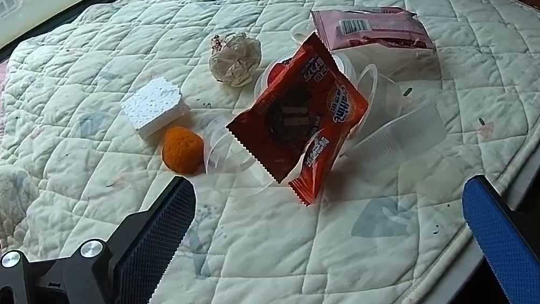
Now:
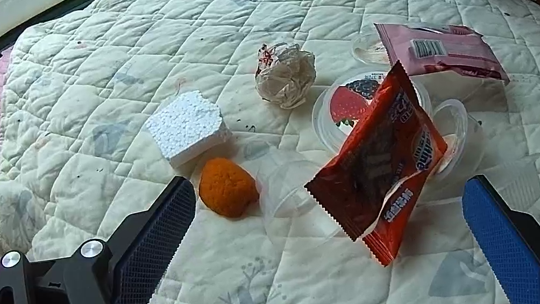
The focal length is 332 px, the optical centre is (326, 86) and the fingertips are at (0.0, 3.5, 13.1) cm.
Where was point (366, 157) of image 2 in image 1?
[280, 107]
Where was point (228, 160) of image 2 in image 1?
[185, 129]
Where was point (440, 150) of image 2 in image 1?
[360, 108]
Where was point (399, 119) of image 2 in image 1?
[313, 78]
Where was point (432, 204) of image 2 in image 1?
[357, 156]
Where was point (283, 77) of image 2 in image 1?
[231, 59]
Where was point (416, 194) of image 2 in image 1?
[332, 142]
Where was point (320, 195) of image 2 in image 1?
[242, 137]
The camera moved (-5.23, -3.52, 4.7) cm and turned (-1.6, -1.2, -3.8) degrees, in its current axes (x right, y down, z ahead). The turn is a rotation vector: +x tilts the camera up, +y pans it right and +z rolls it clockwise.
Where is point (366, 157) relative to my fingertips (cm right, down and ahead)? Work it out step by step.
In image 1: (280, 107)
Lens distortion: small
Without the rotation = (280, 107) rotated by (1.6, 1.2, 3.8) degrees = (286, 95)
Disparity in x = 286 − 366 = -80 px
Pixels from centre = 286 − 326 = -40 px
Depth = (focal length × move right − pixels from centre × move ahead) / disparity = (332 × (-5.23) − (-40) × 4.7) / (-80) = (-1736.36 − (-188)) / (-80) = -1548.36 / (-80) = 19.4 cm
Right of the camera = (x − centre x) × depth / focal length = (366 − 326) × 19.4 / 332 = 2.3 cm
Down from the camera = (y − centre y) × depth / focal length = (157 − 86) × 19.4 / 332 = 4.1 cm
Offset = (right, down, depth) − fingertips = (2.3, 4.1, 19.4) − (0.0, 3.5, 13.1) = (2.3, 0.6, 6.3) cm
Between the fingers? no
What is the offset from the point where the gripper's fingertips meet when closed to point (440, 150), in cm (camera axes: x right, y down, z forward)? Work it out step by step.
In image 1: (360, 108)
Lens distortion: too large to triangulate
Depth by eye ≈ 23.4 cm
Right of the camera ≈ 8.5 cm
Down from the camera ≈ 4.8 cm
Offset = (right, down, depth) − fingertips = (8.5, 4.8, 23.4) − (0.0, 3.5, 13.1) = (8.5, 1.3, 10.3) cm
Between the fingers? no
